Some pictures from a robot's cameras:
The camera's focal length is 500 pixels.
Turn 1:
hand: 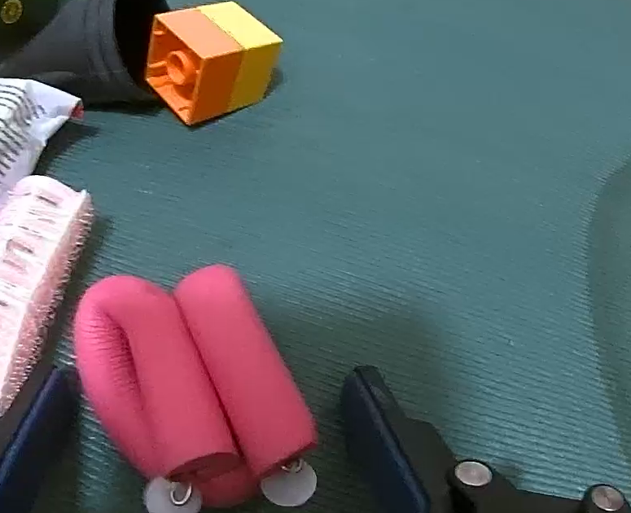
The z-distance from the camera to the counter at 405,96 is 20 cm.
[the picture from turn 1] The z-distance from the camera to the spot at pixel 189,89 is 16 cm.
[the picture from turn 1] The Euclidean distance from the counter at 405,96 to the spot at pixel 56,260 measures 15 cm.
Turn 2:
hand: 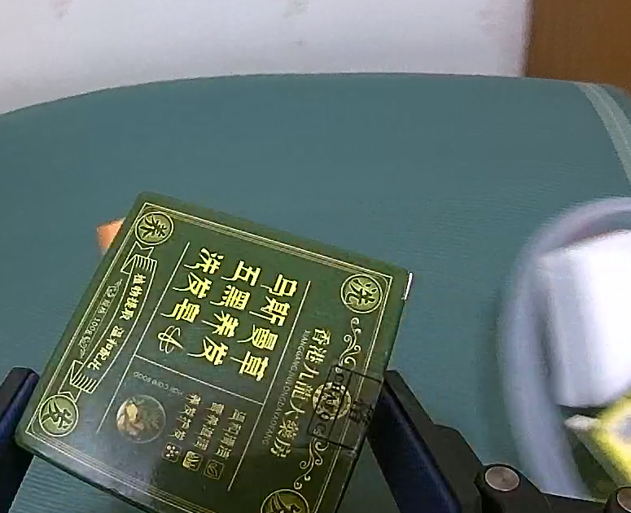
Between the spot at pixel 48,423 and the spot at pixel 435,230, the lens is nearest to the spot at pixel 48,423.
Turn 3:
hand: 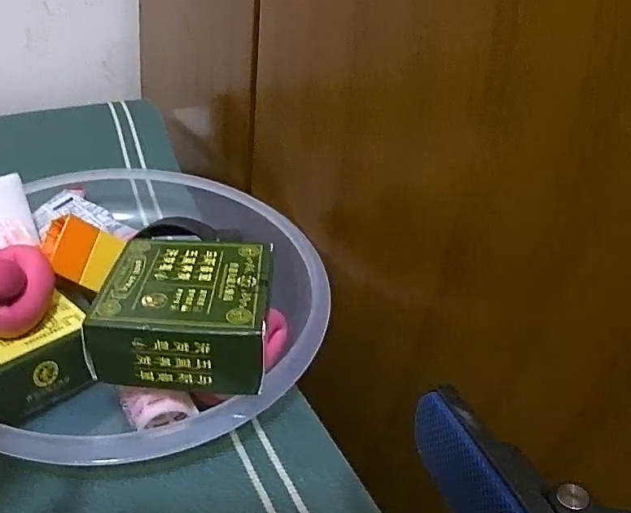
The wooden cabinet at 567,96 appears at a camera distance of 13 cm.
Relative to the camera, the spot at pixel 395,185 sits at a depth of 21 cm.
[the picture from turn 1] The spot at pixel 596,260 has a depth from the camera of 18 cm.
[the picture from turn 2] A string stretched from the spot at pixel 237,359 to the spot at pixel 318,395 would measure 2 cm.
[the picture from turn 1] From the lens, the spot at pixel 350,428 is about 11 cm away.
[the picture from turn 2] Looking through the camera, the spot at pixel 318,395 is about 10 cm away.
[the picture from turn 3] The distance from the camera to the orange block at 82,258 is 22 cm.
